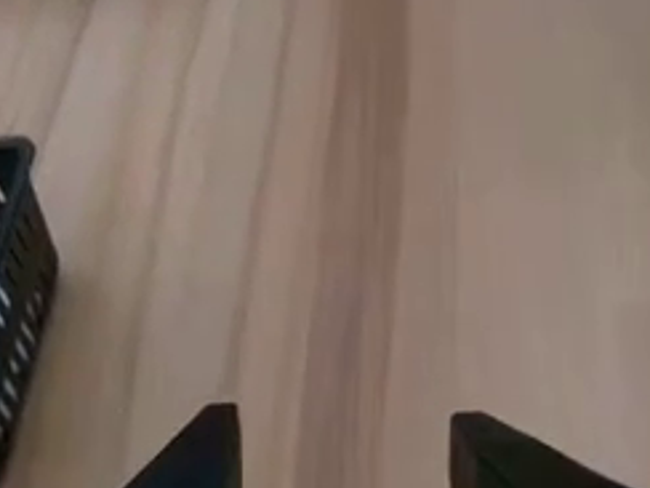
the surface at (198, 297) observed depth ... 29.0 centimeters
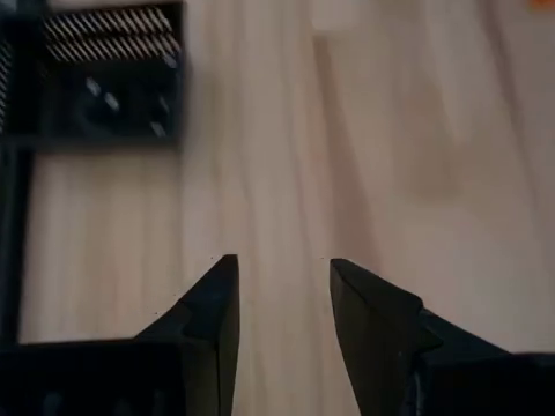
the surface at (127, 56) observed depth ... 32.2 centimeters
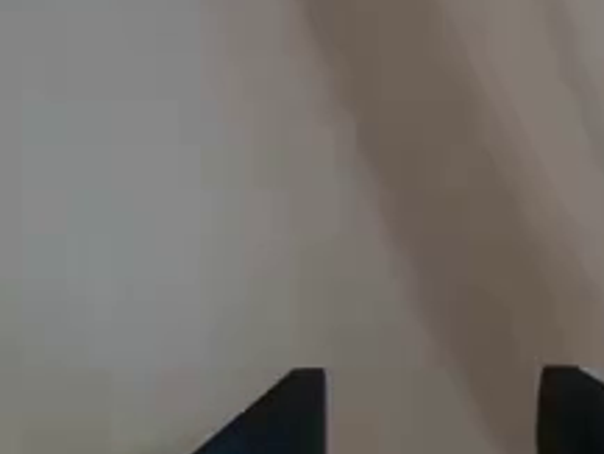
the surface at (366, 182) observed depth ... 18.5 centimeters
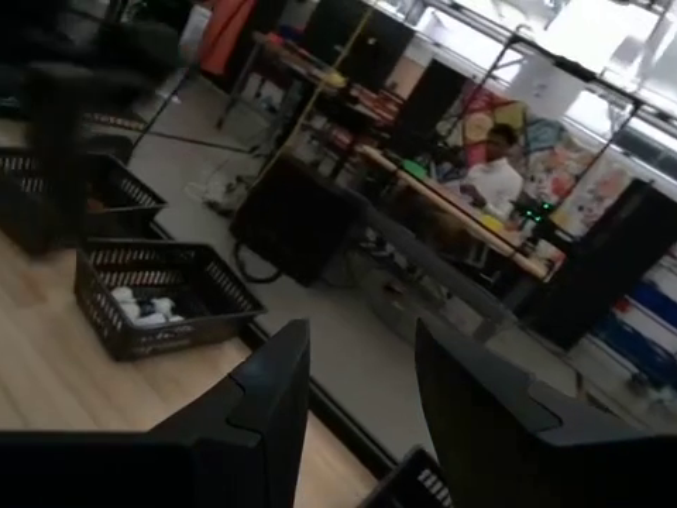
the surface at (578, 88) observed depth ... 395.9 centimeters
